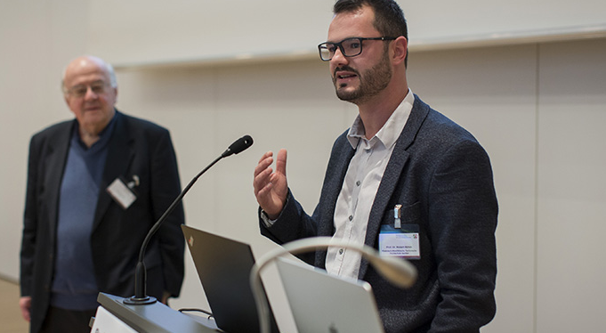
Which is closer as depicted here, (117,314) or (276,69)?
(117,314)

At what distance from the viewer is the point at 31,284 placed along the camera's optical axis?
301cm

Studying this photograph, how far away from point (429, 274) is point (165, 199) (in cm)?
153

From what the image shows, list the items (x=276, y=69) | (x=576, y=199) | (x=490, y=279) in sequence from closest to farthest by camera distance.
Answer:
(x=490, y=279) < (x=576, y=199) < (x=276, y=69)

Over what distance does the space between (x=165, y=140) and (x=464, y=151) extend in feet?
5.60

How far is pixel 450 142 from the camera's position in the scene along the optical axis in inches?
62.3

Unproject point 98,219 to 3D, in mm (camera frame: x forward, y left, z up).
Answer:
(2814, 862, -223)

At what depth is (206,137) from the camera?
4.37 m

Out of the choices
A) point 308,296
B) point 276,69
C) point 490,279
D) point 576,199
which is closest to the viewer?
point 308,296

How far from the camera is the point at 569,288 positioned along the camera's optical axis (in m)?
2.79

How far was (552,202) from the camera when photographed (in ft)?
9.27

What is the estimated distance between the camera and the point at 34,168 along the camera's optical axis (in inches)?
120

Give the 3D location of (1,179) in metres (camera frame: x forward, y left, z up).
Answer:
(6.40, 2.90, -0.12)

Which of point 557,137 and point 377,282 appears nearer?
point 377,282

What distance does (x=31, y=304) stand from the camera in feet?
9.63

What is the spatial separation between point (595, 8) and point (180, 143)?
2.84 meters

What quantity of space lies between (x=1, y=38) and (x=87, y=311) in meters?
4.49

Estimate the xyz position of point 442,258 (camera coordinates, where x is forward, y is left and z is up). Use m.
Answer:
(1.53, -0.32, -0.21)

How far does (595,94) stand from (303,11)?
152cm

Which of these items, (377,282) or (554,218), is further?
(554,218)

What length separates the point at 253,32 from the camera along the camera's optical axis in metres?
3.79

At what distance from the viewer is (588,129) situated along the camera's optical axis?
271 cm
